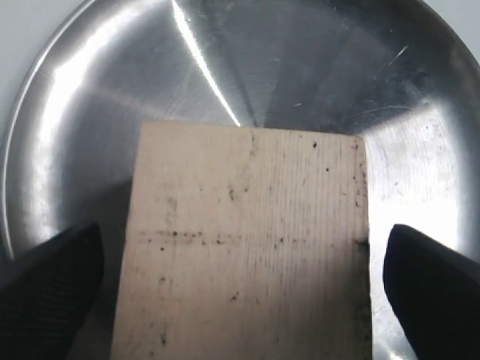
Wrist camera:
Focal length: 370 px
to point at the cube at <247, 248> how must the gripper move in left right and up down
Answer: 1 millimeter right and 8 millimeters up.
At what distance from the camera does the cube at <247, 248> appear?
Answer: 116 millimeters from the camera.
